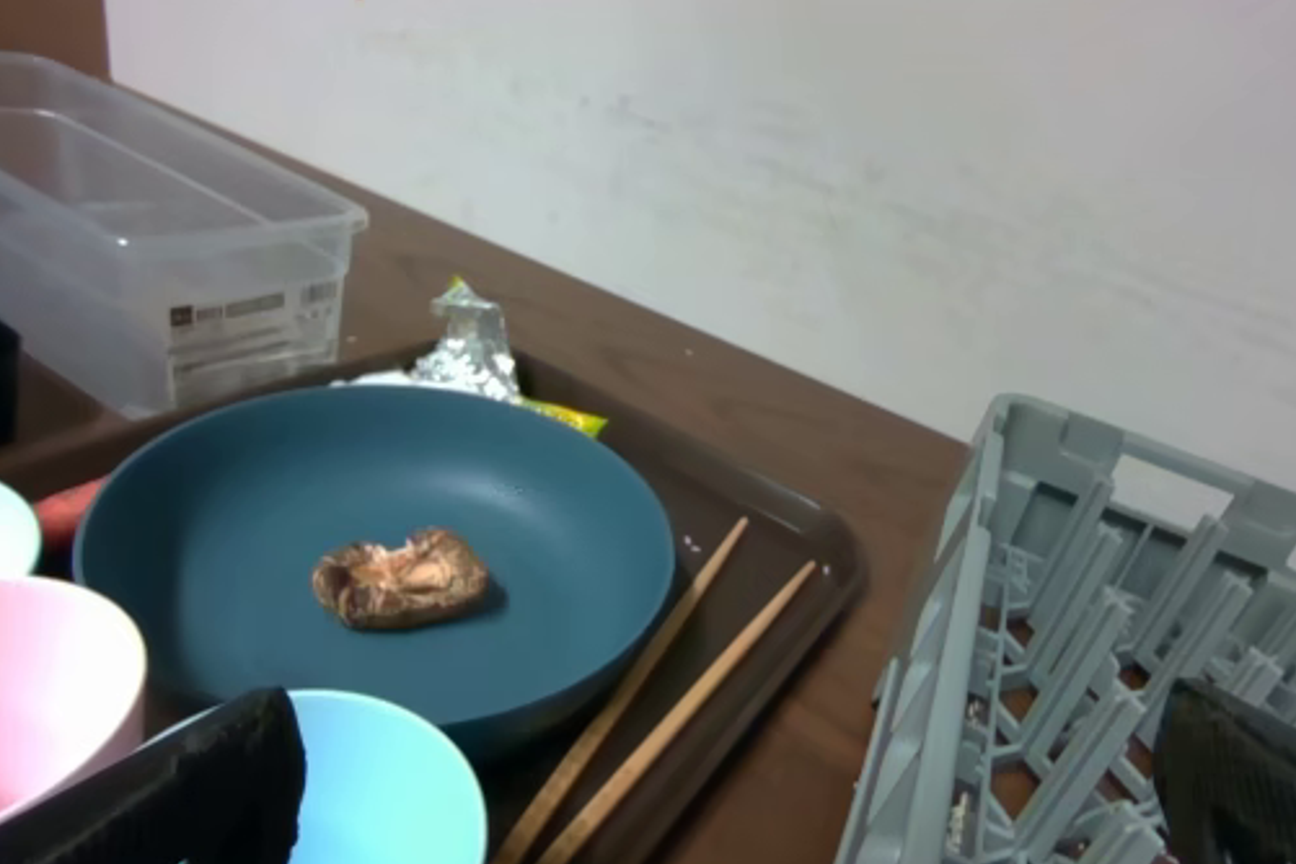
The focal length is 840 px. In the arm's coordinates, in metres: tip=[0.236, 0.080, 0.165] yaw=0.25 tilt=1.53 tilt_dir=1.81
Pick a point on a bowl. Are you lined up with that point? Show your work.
Bowl: at (27, 648)
Going straight down, the gripper lands: below the picture
Gap right in the picture ≈ -0.150 m
Gap up in the picture ≈ 0.084 m
Picture right, in the arm's axes = (cos(yaw), sin(yaw)) = (cos(0.25), sin(0.25)) = (0.969, 0.247)
Picture up, in the arm's axes = (-sin(yaw), cos(yaw)) = (-0.247, 0.969)
Move = gap right * picture right + gap up * picture up = -0.150 * (0.969, 0.247) + 0.084 * (-0.247, 0.969) = (-0.166, 0.044) m
Goal = tip + move = (0.236, 0.080) + (-0.166, 0.044) = (0.070, 0.124) m
Distance to move = sqrt((-0.166)^2 + 0.044^2) = 0.172 m
Lined up (within 0.02 m)? 0.172 >= 0.02, so no
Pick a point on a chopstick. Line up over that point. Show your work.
Chopstick: at (596, 810)
Going straight down, the gripper lands: below the picture
Gap right in the picture ≈ -0.009 m
Gap up in the picture ≈ 0.121 m
Picture right, in the arm's axes = (cos(yaw), sin(yaw)) = (cos(0.25), sin(0.25)) = (0.969, 0.247)
Picture up, in the arm's axes = (-sin(yaw), cos(yaw)) = (-0.247, 0.969)
Move = gap right * picture right + gap up * picture up = -0.009 * (0.969, 0.247) + 0.121 * (-0.247, 0.969) = (-0.039, 0.115) m
Goal = tip + move = (0.236, 0.080) + (-0.039, 0.115) = (0.197, 0.195) m
Distance to move = sqrt((-0.039)^2 + 0.115^2) = 0.121 m
Lined up already (within 0.02 m)? 0.121 >= 0.02, so no
